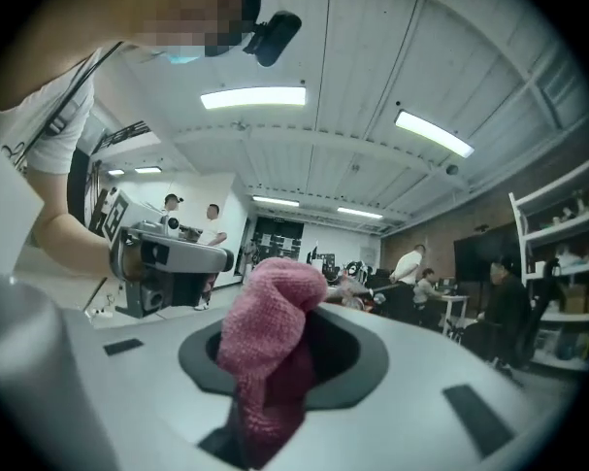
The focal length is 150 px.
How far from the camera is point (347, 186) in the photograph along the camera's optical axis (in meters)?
3.33

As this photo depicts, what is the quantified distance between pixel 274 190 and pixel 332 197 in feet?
5.52

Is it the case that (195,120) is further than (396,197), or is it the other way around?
(396,197)

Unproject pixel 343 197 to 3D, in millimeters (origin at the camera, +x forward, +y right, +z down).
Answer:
(3848, 1367, -1040)

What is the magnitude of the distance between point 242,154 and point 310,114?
1.72 meters

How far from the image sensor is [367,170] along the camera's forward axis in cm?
262.1

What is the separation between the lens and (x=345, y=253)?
15.521 ft

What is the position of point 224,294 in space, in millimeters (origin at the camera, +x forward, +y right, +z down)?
(3337, -1748, 1499)

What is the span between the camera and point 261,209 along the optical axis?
5.14 meters

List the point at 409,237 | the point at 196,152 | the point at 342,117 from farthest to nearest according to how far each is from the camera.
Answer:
the point at 409,237, the point at 196,152, the point at 342,117

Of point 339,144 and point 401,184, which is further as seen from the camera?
point 401,184

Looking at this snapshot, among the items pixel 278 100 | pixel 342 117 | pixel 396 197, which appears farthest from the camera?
pixel 396 197

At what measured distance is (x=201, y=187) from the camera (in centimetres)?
331.9

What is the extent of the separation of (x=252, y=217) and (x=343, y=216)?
3.12m

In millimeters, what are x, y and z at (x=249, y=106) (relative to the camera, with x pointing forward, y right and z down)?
(1653, -645, -1880)

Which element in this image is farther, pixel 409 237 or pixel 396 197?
pixel 409 237

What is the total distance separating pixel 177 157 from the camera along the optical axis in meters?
2.91

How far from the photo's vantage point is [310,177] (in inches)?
128.14

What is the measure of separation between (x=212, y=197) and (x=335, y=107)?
317.9 cm

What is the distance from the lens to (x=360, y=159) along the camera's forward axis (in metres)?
2.40

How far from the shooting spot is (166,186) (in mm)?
3356

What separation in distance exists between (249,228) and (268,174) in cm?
227.1

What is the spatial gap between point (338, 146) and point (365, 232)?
364.2 cm
